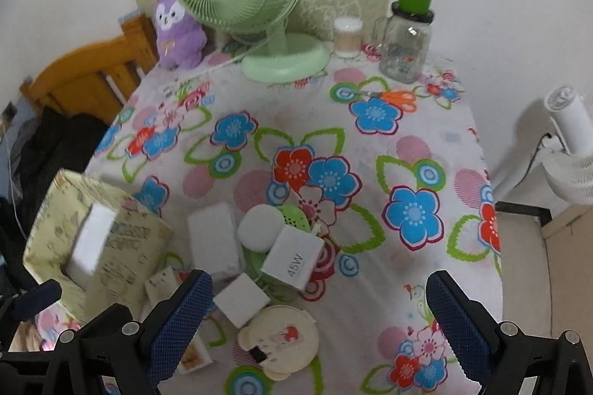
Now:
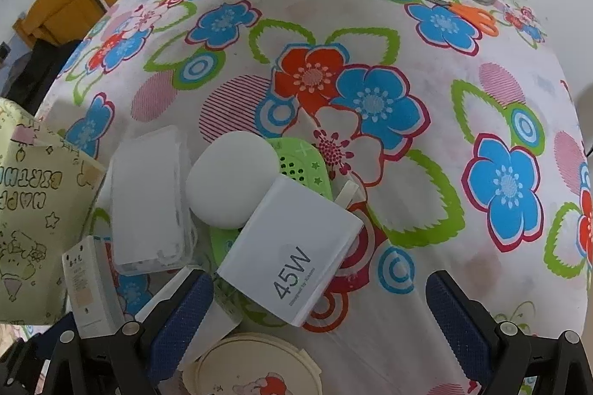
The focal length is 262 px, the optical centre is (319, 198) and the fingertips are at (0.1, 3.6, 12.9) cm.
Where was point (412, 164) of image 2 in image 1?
[352, 211]
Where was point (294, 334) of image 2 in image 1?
[298, 303]
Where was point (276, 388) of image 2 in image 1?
[293, 333]
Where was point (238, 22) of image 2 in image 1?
[244, 130]
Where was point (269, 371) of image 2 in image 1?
[288, 323]
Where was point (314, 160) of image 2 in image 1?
[300, 216]
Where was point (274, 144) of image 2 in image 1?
[280, 209]
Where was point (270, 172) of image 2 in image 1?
[280, 223]
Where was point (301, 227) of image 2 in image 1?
[297, 245]
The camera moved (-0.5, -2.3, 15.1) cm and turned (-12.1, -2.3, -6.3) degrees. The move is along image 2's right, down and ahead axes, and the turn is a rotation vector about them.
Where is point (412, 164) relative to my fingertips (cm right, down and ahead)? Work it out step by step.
Same point in image 1: (352, 211)
Lens distortion: too large to triangulate
Depth by eye: about 15.7 cm
Right of the camera: about 5.9 cm
Down from the camera: about -2.1 cm
From the fingertips = (right, down, depth) - fingertips = (5.9, -2.1, 15.7) - (0.1, 3.6, 12.9) = (5.8, -5.7, 2.8) cm
If I closed now, would that point be between the fingertips? no
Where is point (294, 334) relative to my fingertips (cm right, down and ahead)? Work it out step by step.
Same point in image 1: (298, 303)
Lens distortion: noticeable, but triangulation still works here
Without the rotation = (298, 303) rotated by (12.1, 2.3, 6.3) degrees = (302, 241)
Shift in y = 241 - 334 = -93 px
Pixels from centre = 241 - 198 = 43 px
Depth = (focal length * move down - pixels from centre * move ahead) / shift = (262 * (-2.3) - 43 * 15.1) / (-93) = (-602.6 - 649.3) / (-93) = -1251.9 / (-93) = 13.5 cm
Right of the camera: about -1.4 cm
Down from the camera: about 7.8 cm
From the fingertips = (right, down, depth) - fingertips = (-1.4, 7.8, 13.5) - (0.1, 3.6, 12.9) = (-1.5, 4.2, 0.6) cm
If I closed now, would that point be between the fingertips? no
